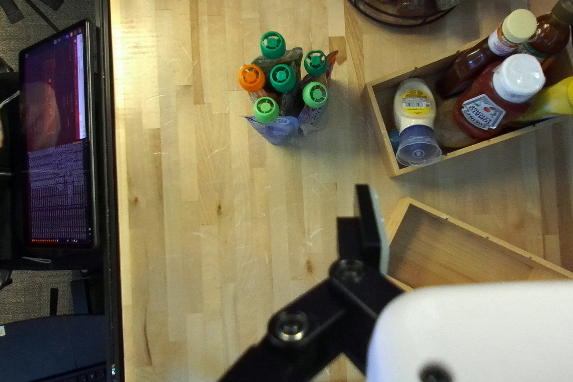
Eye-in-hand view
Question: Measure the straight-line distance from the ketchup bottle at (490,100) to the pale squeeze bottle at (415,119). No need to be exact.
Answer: 101 mm.

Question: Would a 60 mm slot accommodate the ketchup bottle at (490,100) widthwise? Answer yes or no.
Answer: No.

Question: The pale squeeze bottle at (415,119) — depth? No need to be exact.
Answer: 554 mm.

